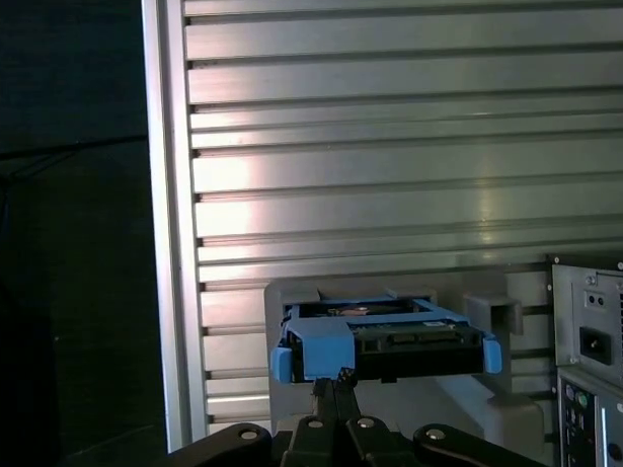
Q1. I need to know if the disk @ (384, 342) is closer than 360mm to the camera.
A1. Yes

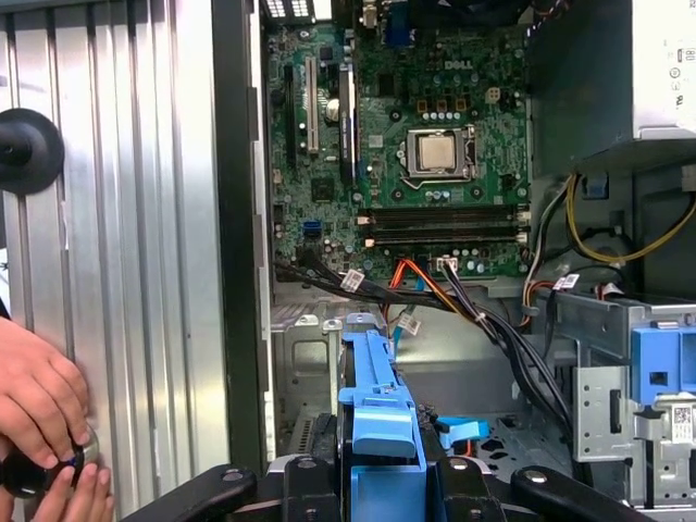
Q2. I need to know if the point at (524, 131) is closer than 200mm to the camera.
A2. No

